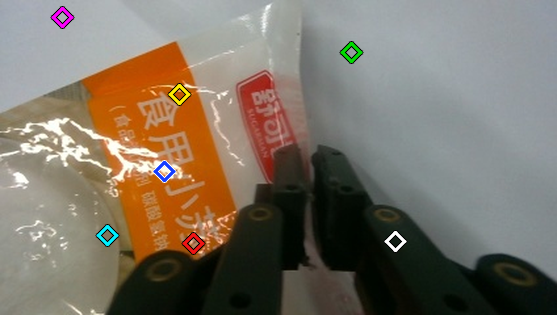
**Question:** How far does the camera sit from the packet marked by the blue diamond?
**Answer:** About 102 mm from the camera.

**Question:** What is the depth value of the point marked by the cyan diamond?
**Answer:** 86 mm.

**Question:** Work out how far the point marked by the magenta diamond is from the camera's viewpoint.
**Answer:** 132 mm or so.

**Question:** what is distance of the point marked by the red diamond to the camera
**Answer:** About 83 mm.

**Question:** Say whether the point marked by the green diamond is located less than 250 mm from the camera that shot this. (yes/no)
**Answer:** Yes

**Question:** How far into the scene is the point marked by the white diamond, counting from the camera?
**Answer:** I'd estimate 62 mm.

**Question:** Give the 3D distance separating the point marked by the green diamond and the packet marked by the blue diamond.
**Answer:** Approximately 94 mm.

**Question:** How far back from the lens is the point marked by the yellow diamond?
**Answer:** The camera is 103 mm from the point marked by the yellow diamond.

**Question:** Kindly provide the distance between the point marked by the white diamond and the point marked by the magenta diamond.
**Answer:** My estimate is 167 mm.

